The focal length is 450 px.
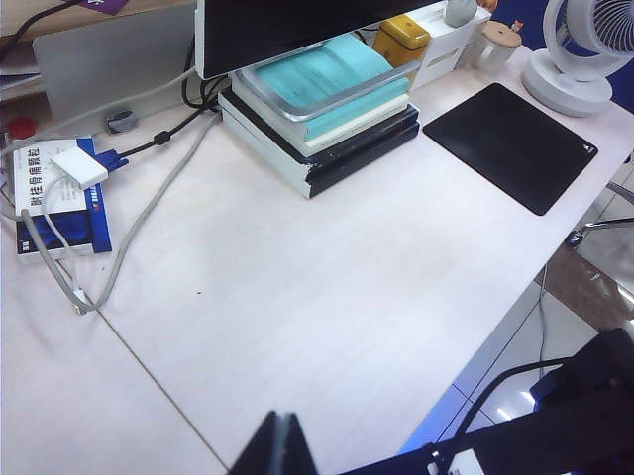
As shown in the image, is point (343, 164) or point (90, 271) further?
point (343, 164)

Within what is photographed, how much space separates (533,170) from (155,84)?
2.269 feet

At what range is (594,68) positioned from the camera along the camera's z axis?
103.8 centimetres

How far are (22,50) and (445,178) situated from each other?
659mm

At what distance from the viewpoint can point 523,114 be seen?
99.0 cm

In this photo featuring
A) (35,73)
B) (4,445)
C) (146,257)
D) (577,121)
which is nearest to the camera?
(4,445)

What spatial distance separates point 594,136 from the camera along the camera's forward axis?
3.308 ft

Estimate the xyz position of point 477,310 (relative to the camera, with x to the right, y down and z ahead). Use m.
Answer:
(0.216, 0.101, 0.638)

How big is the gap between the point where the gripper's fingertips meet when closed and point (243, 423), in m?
0.420

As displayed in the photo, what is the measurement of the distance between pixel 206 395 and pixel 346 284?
0.228 metres

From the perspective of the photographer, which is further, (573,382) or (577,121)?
(577,121)

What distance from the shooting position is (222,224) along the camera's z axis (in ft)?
2.056

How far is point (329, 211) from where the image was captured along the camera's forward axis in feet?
2.255

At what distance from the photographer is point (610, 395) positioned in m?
0.264

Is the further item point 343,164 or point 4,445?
point 343,164

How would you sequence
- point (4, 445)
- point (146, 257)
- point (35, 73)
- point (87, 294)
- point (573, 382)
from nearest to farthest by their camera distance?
point (573, 382) → point (4, 445) → point (87, 294) → point (146, 257) → point (35, 73)

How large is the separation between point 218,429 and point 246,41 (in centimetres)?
43.2

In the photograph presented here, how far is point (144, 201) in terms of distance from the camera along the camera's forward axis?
0.621 m

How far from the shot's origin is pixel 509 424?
0.251 meters

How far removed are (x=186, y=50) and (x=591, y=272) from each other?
6.337 feet

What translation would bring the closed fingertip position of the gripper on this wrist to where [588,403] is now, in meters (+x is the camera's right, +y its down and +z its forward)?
(0.162, 0.058, 0.167)

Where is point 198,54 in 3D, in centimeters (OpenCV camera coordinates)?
(-14.1, -20.4, 50.2)

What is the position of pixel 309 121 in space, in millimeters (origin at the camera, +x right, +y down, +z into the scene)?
(-23, -170, 651)

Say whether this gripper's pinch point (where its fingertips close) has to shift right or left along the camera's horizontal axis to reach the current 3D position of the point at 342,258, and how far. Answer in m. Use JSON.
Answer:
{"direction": "right", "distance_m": 0.033}

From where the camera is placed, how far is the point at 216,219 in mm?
629

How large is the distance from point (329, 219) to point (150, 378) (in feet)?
1.074

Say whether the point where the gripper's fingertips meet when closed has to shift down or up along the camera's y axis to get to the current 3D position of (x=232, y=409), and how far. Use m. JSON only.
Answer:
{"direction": "down", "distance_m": 0.144}
